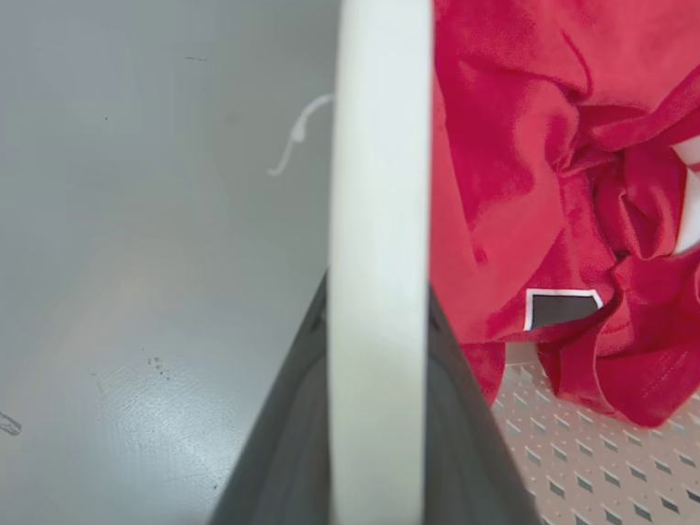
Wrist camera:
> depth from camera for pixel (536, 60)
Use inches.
5.0 inches
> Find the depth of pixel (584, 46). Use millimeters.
136 millimeters
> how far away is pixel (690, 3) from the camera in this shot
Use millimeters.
142 millimeters
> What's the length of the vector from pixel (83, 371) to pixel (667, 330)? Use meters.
0.333 meters
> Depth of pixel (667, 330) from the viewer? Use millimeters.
201 millimeters
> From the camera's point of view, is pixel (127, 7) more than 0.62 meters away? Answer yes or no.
No
